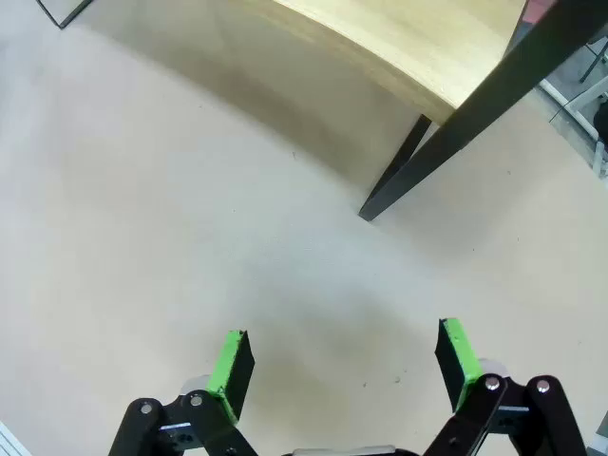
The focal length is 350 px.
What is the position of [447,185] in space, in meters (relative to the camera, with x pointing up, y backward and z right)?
(0.040, -0.249, 0.118)

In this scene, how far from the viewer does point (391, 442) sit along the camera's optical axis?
225 mm

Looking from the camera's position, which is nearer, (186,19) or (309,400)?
(309,400)

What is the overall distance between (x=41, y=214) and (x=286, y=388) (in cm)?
24.7

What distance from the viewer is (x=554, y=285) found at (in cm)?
24.0

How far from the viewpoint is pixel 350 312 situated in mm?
237

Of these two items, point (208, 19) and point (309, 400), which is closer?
point (309, 400)

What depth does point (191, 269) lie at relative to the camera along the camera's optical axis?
0.238m

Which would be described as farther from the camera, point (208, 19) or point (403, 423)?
point (208, 19)

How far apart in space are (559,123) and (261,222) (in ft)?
0.990

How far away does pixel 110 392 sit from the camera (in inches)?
8.86

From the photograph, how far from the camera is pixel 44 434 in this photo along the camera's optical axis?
21.7 centimetres

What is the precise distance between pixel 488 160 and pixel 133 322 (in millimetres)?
309

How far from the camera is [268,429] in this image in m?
0.225

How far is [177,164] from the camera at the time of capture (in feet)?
0.809

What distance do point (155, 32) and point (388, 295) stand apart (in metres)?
0.303

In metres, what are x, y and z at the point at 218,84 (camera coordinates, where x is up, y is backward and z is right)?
(0.123, -0.255, -0.062)

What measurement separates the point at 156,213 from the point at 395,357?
0.205 meters

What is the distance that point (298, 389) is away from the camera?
0.753ft

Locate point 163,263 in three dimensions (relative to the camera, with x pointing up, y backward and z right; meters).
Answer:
(-0.020, -0.238, -0.096)

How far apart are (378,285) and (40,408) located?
313 mm
